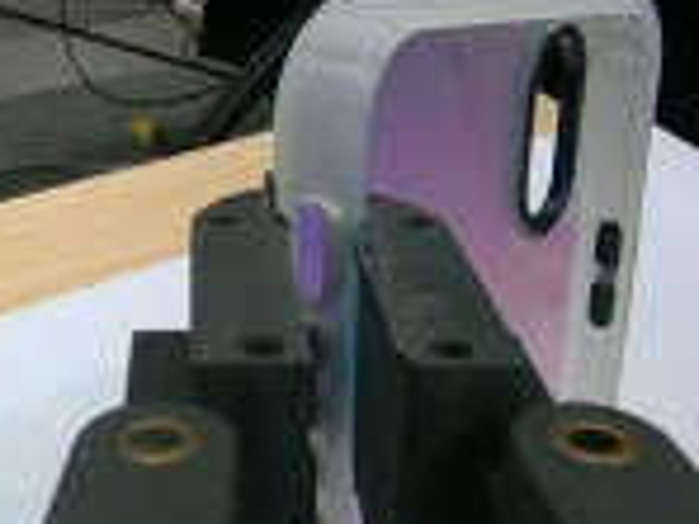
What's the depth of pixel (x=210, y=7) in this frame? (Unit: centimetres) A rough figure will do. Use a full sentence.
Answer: The camera sees pixel (x=210, y=7) at a depth of 154 centimetres.
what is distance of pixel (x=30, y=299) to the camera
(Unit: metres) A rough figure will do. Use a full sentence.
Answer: The depth of pixel (x=30, y=299) is 0.45 metres.
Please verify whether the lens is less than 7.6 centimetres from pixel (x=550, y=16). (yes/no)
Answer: No
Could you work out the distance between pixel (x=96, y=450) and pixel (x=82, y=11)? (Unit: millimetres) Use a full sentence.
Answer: Measured point to point, pixel (x=96, y=450) and pixel (x=82, y=11) are 2081 millimetres apart.
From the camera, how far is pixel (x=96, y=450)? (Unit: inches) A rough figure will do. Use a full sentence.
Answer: Along the camera's viewing axis, pixel (x=96, y=450) is 3 inches out.
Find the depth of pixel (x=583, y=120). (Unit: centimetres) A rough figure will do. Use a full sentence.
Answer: Pixel (x=583, y=120) lies at roughly 17 centimetres from the camera.
